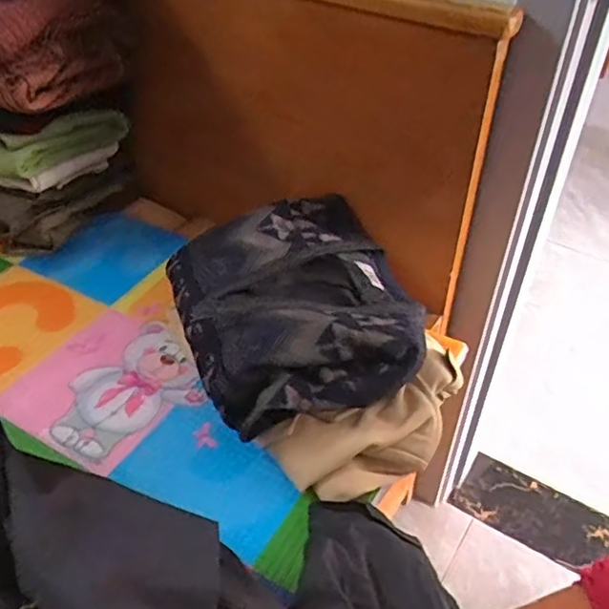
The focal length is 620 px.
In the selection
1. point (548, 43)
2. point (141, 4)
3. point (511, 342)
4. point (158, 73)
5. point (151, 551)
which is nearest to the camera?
point (151, 551)

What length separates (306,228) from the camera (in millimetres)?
801

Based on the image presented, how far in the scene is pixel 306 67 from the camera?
31.37 inches

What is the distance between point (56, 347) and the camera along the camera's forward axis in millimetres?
812

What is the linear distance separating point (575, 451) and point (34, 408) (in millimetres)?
1352

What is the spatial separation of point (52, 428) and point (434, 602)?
451 millimetres

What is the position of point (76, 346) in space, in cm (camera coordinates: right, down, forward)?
(-29.9, 5.5, 81.6)

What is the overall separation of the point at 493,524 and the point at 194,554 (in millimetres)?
856

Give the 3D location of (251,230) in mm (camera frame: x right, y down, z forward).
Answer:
(-67, -94, 789)

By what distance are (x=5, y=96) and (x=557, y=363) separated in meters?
1.377

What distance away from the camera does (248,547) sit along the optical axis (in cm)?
60.8

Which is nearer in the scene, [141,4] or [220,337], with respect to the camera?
[220,337]

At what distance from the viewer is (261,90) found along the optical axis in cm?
88.8

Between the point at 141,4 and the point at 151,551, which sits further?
the point at 141,4

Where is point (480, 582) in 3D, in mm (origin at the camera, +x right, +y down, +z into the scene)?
(308, 487, 1086)

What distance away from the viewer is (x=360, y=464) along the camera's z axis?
24.85 inches

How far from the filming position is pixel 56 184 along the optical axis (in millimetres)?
929

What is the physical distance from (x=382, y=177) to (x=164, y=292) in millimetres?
347

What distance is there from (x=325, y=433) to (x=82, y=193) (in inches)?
23.95

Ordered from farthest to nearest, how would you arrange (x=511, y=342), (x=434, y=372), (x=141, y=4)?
(x=511, y=342) > (x=141, y=4) > (x=434, y=372)

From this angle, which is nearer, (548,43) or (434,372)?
(548,43)

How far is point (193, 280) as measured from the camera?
0.753 m

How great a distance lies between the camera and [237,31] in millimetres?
826
